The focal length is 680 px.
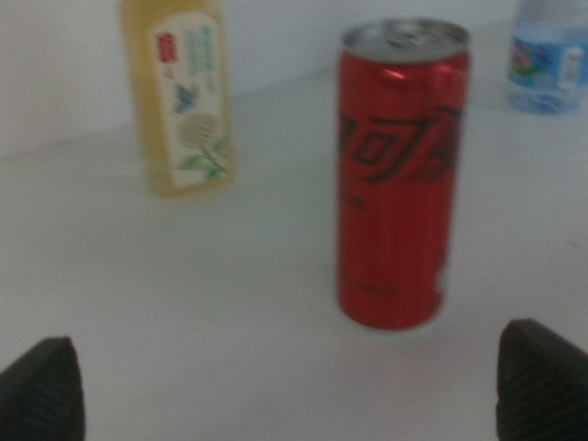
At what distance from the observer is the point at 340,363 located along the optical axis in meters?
0.344

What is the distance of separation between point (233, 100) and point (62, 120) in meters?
0.163

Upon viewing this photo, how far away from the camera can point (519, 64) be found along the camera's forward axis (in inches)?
22.46

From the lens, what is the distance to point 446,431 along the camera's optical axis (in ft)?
0.997

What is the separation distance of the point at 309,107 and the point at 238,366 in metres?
0.358

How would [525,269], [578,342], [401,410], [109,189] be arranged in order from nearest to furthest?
[401,410] < [578,342] < [525,269] < [109,189]

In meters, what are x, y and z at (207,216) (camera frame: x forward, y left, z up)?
(0.484, 0.061, 0.003)

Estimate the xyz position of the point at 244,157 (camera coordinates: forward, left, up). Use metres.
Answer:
(0.566, 0.041, 0.052)

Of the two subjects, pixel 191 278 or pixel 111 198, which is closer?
pixel 191 278

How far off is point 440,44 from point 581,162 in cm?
26.8

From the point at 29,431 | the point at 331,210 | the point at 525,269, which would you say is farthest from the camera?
the point at 331,210

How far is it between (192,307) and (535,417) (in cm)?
30.2

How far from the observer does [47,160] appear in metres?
0.577

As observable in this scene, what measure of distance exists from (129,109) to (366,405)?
0.382 meters

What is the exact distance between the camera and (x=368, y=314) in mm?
357

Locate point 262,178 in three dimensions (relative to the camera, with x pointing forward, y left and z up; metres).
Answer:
(0.529, 0.025, 0.032)

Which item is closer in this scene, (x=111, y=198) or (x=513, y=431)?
(x=513, y=431)

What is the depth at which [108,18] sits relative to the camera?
1.823ft

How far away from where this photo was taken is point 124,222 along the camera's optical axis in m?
0.484

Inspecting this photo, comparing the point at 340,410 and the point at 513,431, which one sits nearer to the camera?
the point at 513,431

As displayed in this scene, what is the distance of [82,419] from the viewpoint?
118 millimetres

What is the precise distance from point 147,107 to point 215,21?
0.072 m

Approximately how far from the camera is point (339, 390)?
1.078 ft
